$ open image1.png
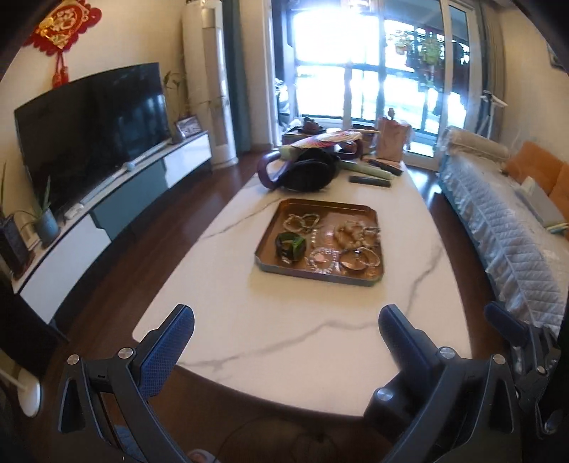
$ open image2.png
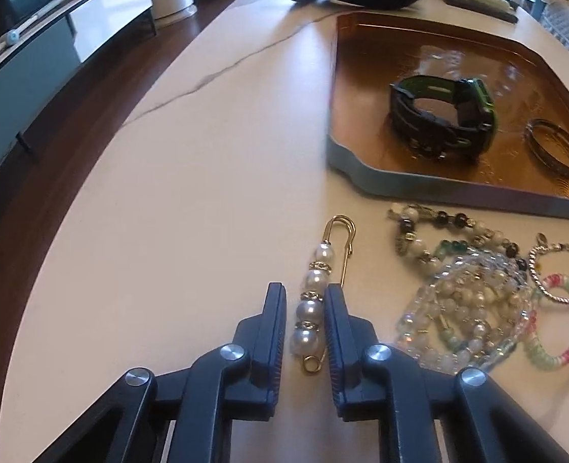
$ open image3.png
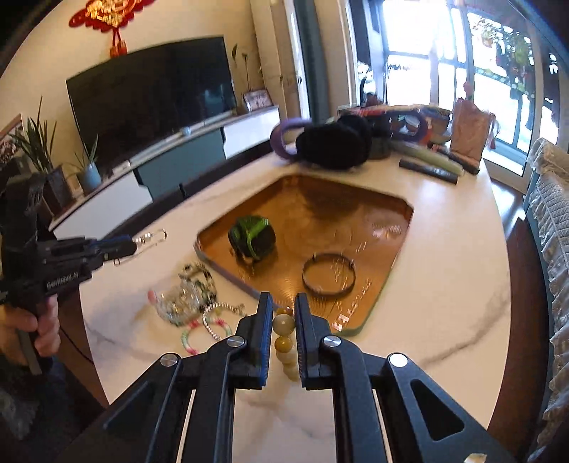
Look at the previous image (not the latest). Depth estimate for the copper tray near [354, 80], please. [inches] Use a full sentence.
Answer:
The copper tray near [354, 80] lies at roughly 9 inches from the camera.
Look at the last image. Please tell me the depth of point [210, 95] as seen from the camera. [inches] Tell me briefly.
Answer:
Point [210, 95] has a depth from the camera of 47 inches.
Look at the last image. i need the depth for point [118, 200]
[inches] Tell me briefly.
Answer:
The camera's distance to point [118, 200] comes out to 35 inches.
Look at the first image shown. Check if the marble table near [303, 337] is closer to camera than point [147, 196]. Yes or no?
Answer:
Yes.
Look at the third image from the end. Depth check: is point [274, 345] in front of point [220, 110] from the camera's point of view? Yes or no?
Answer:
Yes.
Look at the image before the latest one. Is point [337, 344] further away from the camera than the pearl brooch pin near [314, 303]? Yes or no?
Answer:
No.
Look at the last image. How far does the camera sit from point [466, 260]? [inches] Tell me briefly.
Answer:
The distance from the camera to point [466, 260] is 9 inches.
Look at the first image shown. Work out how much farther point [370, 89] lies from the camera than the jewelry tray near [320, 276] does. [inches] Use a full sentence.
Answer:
Taking the jewelry tray near [320, 276] as the reference, point [370, 89] is farther away by 69 inches.
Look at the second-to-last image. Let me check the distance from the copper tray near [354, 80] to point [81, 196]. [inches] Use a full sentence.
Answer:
A straight line from the copper tray near [354, 80] to point [81, 196] would be 9 inches long.
